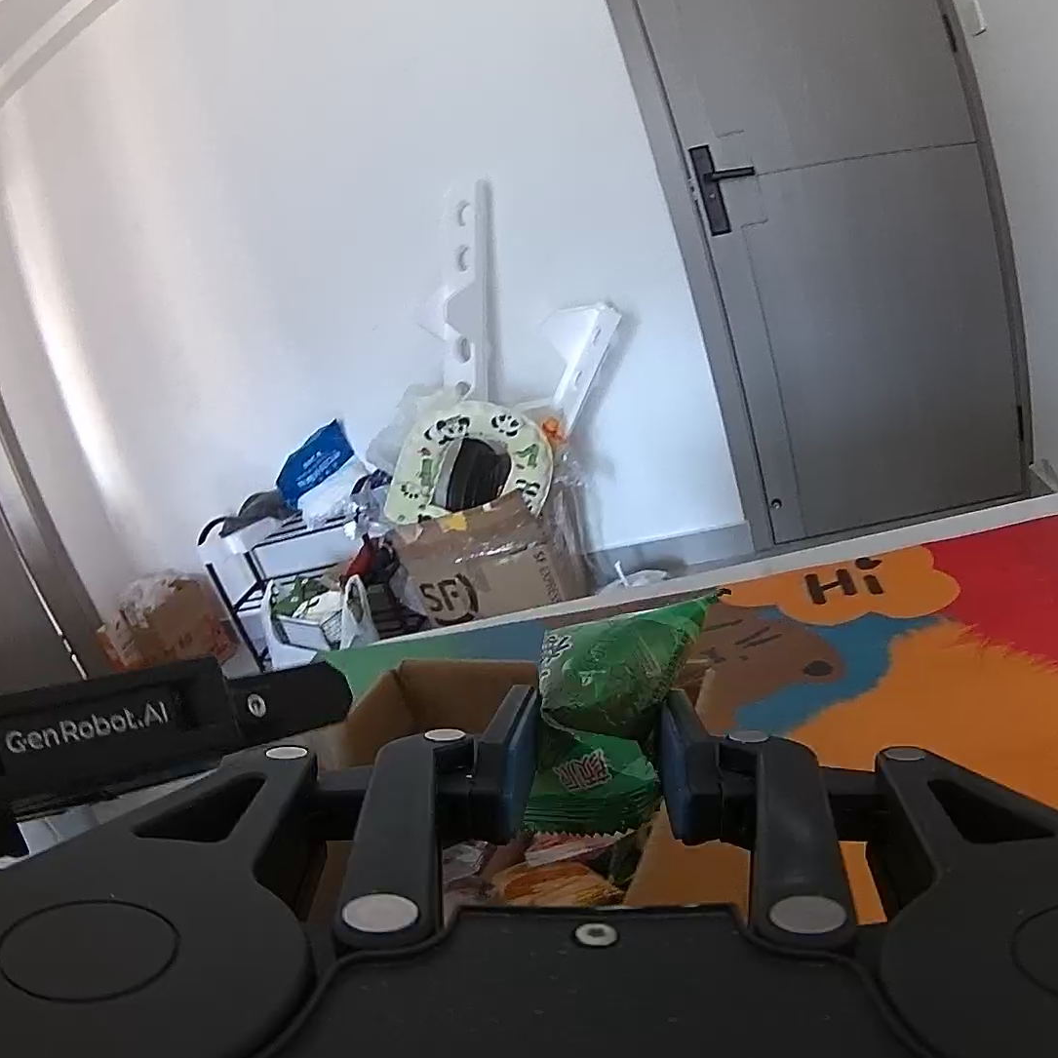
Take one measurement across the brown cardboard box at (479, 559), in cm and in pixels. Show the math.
True size: about 44.8 cm
Edge pixels: (408, 575), (578, 539)
Size in pixels = sqrt((578 - 408)^2 + (575 - 539)^2) = 174 px
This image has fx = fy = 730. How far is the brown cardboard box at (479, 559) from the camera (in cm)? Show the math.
Distance from the camera = focal length * true size / size in pixels = 730 * 44.8 / 174 = 188.0 cm
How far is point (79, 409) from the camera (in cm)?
208.8
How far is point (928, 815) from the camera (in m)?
0.072
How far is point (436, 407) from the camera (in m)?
1.633
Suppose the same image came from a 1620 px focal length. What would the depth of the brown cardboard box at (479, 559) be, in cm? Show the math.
Distance from the camera = focal length * true size / size in pixels = 1620 * 44.8 / 174 = 417.1 cm
